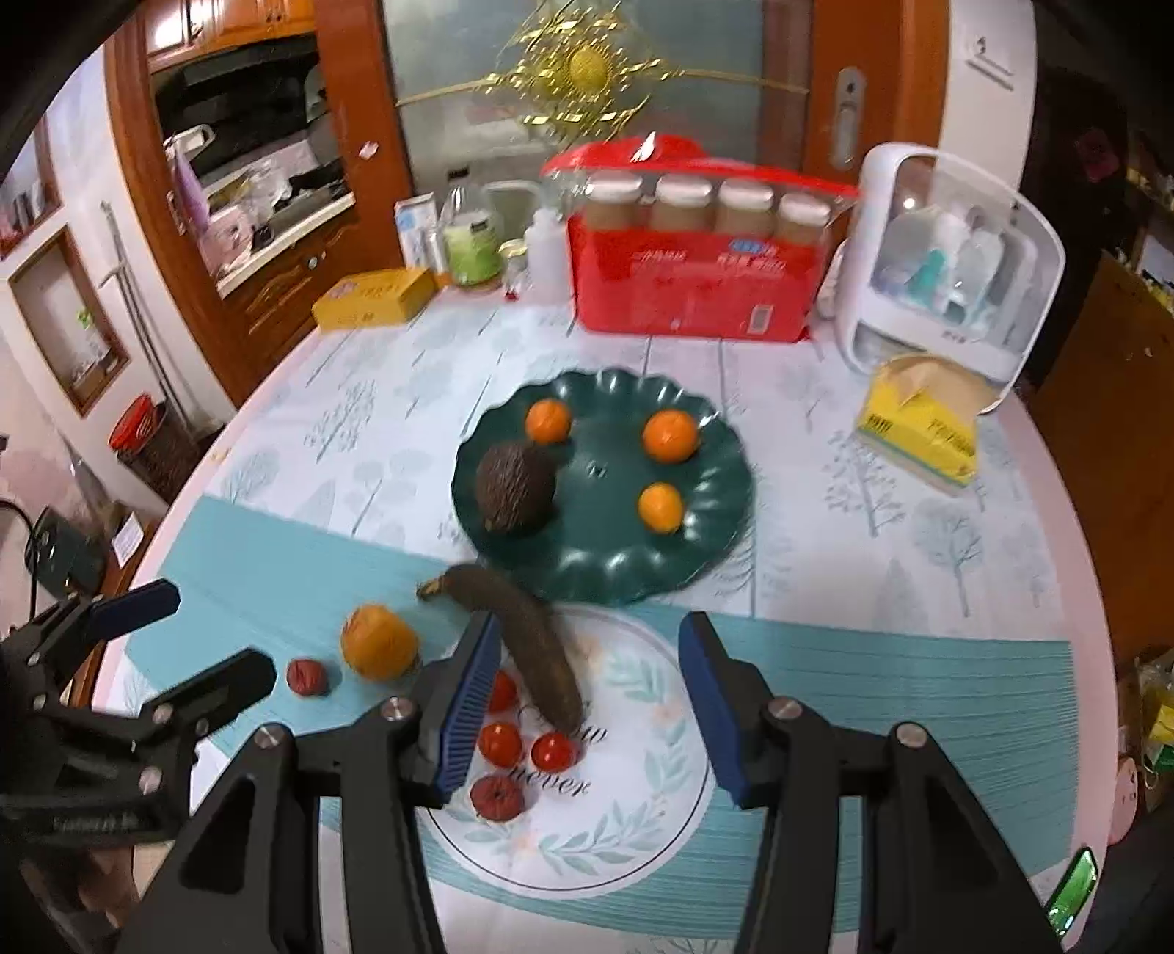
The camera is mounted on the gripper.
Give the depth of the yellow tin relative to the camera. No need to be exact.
54 cm
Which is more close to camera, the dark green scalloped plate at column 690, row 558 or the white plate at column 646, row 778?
the white plate
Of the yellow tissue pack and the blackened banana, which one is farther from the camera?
the yellow tissue pack
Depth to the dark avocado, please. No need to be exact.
31 cm
